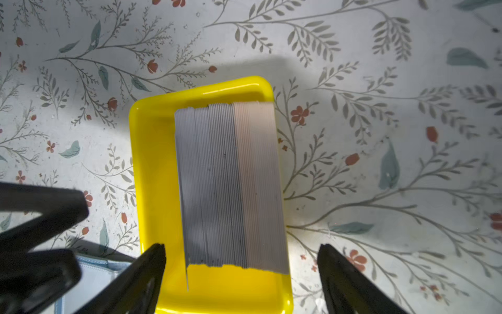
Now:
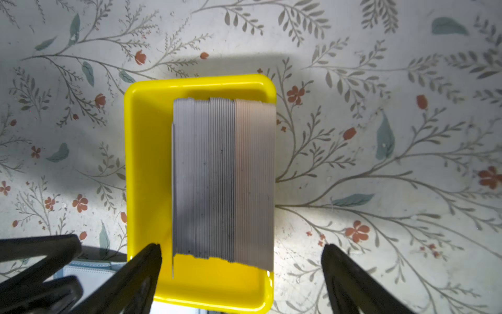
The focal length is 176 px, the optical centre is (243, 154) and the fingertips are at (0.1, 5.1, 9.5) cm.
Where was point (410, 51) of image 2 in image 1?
[422, 80]
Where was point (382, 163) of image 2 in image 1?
[384, 193]
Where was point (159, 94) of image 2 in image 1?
[163, 106]
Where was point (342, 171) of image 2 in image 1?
[342, 197]
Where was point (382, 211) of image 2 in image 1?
[382, 243]
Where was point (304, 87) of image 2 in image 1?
[308, 108]
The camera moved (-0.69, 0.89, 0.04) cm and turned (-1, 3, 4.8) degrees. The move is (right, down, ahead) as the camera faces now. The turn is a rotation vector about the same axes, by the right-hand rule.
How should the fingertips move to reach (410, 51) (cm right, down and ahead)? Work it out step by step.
In image 1: (422, 80)
Lens distortion: small, but non-square pixels can throw off triangulation
Depth ≈ 12.2 cm
Right of the camera ≈ 11.6 cm
Down from the camera ≈ -6.7 cm
From the fingertips = (right, down, depth) - fingertips = (11.6, -6.7, 12.2) - (0.1, 5.1, 9.5) = (11.5, -11.8, 2.7) cm
Would closing now pinch that exact spot? no
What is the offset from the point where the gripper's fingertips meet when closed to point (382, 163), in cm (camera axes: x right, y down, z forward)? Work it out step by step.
In image 1: (384, 193)
Lens distortion: small, but non-square pixels can throw off triangulation
Depth ≈ 12.7 cm
Right of the camera = (x - centre x) × depth / focal length = (382 - 243) × 12.7 / 176 = 10.0 cm
Down from the camera = (y - centre y) × depth / focal length = (163 - 154) × 12.7 / 176 = 0.6 cm
From the fingertips = (right, down, depth) - fingertips = (10.0, 0.6, 12.7) - (0.1, 5.1, 9.5) = (9.9, -4.5, 3.2) cm
Would closing now pinch that exact spot? no
